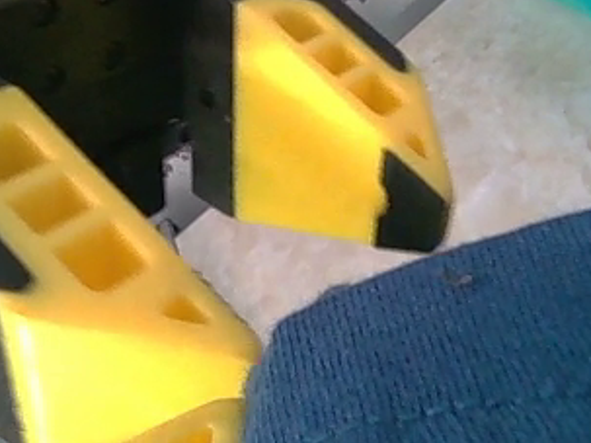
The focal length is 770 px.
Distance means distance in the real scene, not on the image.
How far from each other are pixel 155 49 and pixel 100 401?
0.306 feet

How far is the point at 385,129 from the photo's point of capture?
152 mm

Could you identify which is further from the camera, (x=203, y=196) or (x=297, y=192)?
(x=203, y=196)

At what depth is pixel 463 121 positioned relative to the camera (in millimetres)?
588

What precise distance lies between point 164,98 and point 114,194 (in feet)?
0.243

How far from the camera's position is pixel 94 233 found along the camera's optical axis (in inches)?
4.47

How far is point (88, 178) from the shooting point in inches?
4.66

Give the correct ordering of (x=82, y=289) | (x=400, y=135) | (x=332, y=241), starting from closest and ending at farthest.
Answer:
(x=82, y=289)
(x=400, y=135)
(x=332, y=241)

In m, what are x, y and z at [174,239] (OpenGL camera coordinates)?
(-0.121, -0.016, -0.764)

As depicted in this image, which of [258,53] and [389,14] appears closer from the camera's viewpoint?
[258,53]

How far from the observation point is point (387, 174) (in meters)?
0.153

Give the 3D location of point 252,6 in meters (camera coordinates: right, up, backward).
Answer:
(-0.009, 0.046, -0.161)

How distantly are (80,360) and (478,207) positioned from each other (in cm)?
44.2

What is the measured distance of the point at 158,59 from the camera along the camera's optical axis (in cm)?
17.9

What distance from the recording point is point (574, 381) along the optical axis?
0.199ft

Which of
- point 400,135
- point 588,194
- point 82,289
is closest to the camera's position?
point 82,289

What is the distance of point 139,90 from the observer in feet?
0.587

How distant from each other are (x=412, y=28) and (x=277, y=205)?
60.1 cm

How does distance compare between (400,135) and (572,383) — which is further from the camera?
(400,135)

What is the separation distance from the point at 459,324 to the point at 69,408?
0.218 ft

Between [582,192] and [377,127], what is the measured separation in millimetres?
358

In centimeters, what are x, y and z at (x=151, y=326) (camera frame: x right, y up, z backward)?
(-2.0, -1.4, -10.6)

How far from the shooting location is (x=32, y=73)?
154mm
